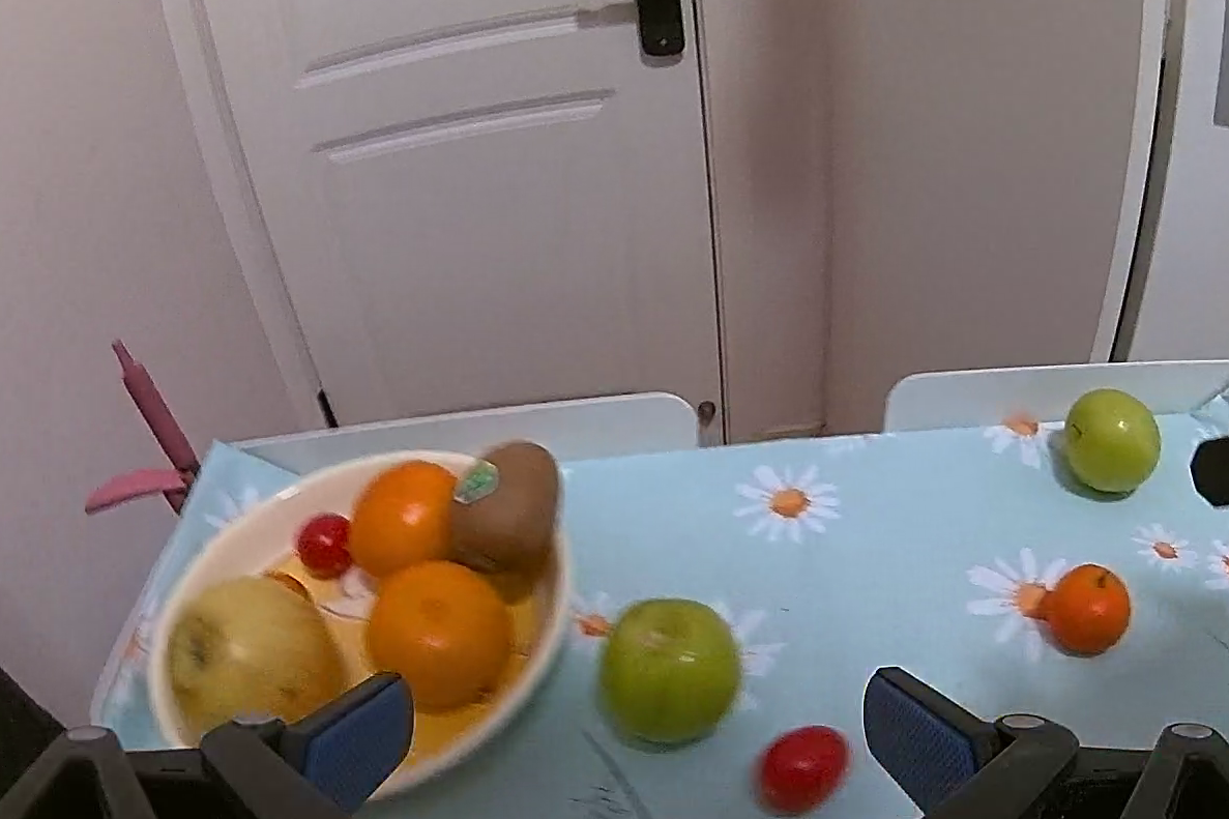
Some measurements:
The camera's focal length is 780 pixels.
Locate a red tomato with one point. If it isn't there, say null. (805, 767)
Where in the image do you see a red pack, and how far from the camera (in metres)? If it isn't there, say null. null
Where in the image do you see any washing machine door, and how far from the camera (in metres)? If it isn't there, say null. null
Where in the image do you see a white door, and how far from the camera (in metres)? If it isn't there, say null. (452, 99), 1.06 m
Is a green apple visible? Yes.
